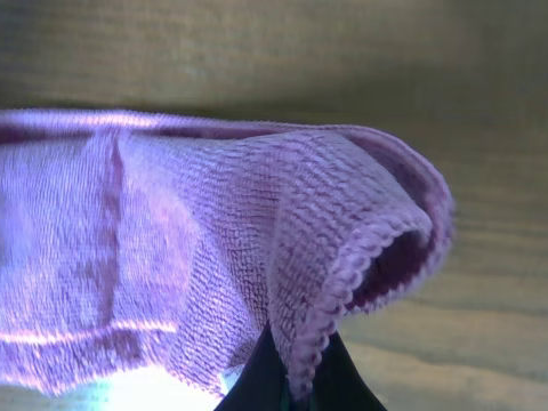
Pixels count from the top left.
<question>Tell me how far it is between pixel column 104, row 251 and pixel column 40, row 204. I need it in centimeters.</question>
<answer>Roughly 3.3 cm.</answer>
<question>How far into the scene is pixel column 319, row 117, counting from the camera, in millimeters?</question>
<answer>Roughly 164 mm.</answer>
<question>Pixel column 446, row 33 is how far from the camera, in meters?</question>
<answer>Roughly 0.160 m.</answer>
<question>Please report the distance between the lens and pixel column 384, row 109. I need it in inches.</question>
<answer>Roughly 6.4 in.</answer>
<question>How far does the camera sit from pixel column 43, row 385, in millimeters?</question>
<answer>Roughly 164 mm.</answer>
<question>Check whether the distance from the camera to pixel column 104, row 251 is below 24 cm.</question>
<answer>Yep.</answer>
